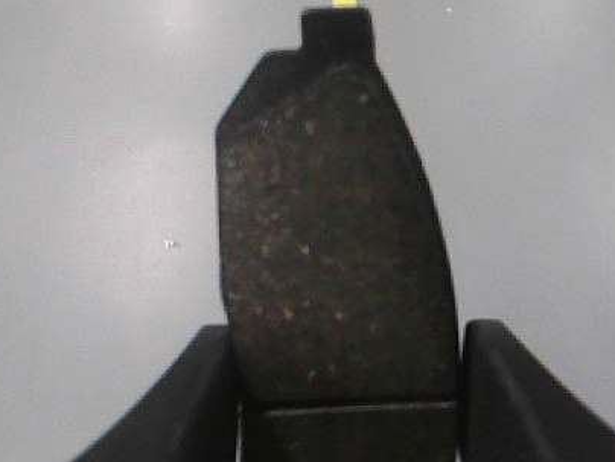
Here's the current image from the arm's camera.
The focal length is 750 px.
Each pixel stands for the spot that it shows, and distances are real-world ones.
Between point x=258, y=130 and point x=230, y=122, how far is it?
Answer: 0.005m
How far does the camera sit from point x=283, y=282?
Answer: 0.113m
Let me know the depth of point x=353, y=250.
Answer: 0.113m
